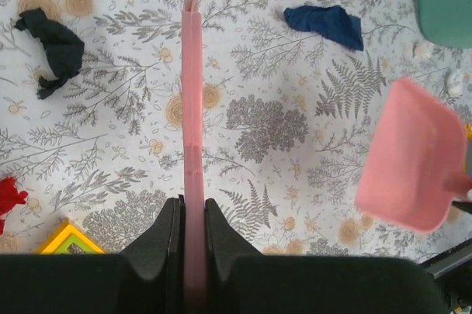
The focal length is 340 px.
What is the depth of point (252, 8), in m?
0.436
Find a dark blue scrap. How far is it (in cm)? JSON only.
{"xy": [329, 21], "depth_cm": 47.4}
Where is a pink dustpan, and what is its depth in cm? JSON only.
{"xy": [414, 179], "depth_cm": 38.6}
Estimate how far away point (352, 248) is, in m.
0.524
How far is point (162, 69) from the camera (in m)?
0.393
